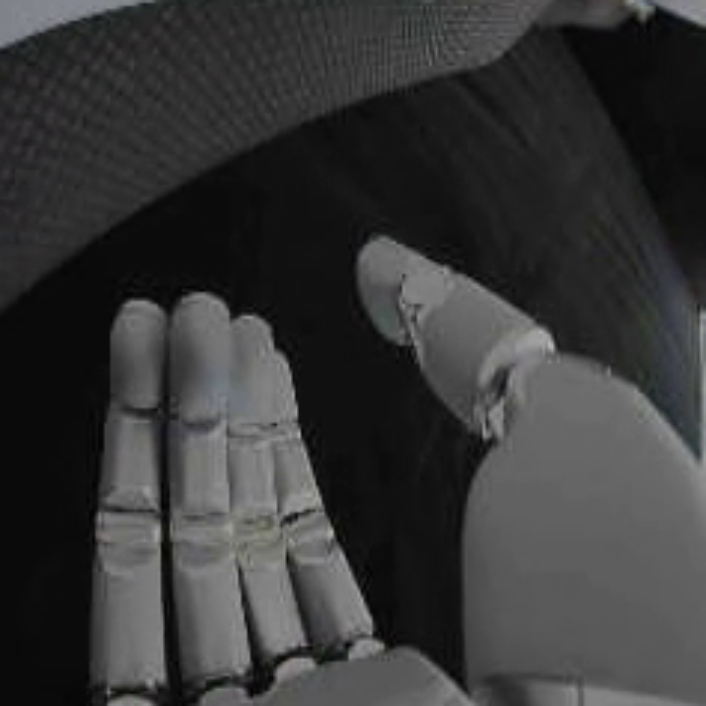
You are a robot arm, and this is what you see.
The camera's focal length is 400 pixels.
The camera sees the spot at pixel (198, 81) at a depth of 20.4cm.
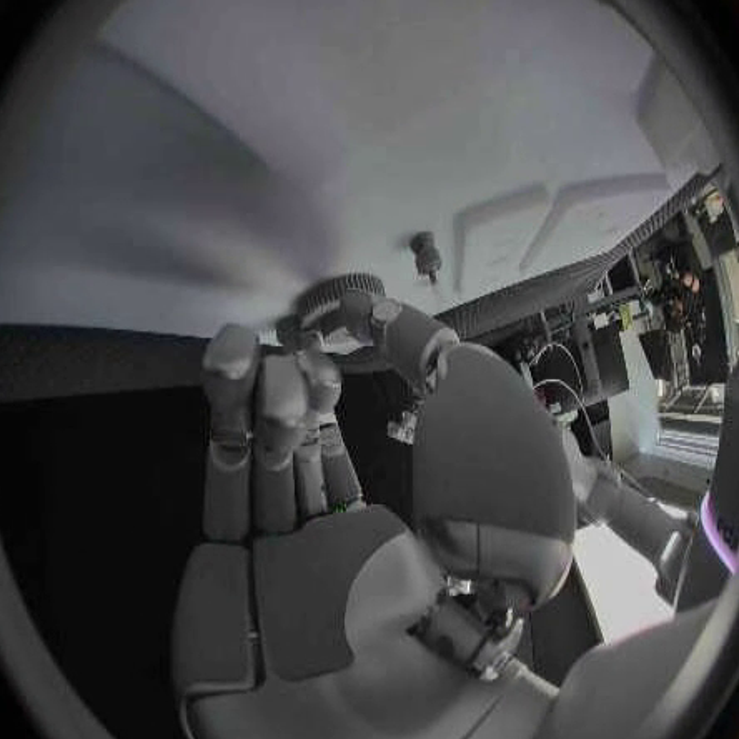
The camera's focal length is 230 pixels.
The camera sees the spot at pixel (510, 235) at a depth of 11.1cm.
